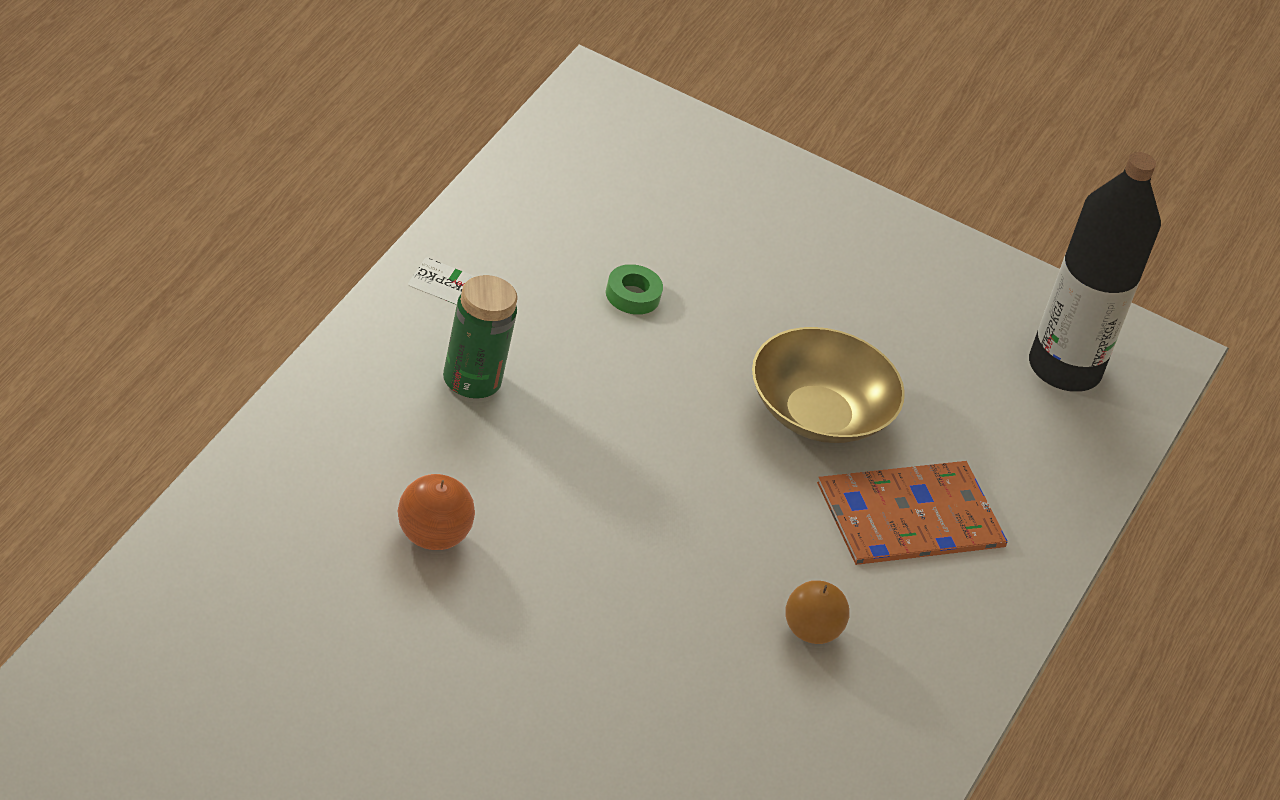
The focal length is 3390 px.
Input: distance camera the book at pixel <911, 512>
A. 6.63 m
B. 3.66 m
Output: B
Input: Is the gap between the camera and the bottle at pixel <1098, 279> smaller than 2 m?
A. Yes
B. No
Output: B
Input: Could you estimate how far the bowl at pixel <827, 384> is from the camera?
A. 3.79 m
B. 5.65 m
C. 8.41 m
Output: A
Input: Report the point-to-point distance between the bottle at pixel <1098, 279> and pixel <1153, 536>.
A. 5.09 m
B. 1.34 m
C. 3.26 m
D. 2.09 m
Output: B
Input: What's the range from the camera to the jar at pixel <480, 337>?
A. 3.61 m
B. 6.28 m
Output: A
